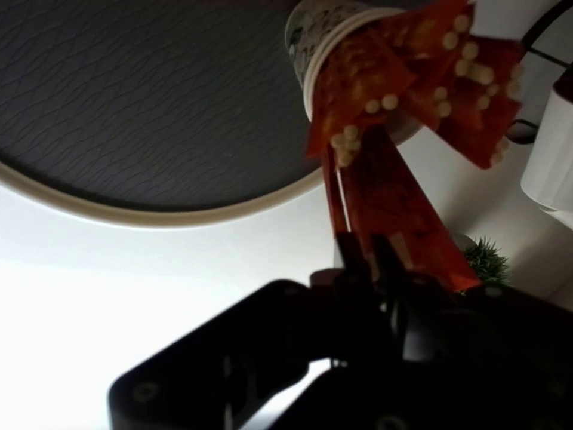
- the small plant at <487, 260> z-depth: 23.5 inches
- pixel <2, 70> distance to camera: 11.2 inches
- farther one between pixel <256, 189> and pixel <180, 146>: pixel <256, 189>
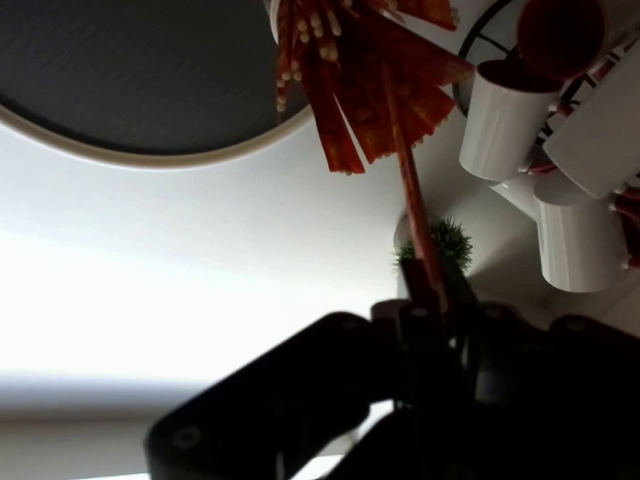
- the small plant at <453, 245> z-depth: 27.8 inches
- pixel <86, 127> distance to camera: 19.5 inches
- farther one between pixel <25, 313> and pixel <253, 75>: pixel <25, 313>
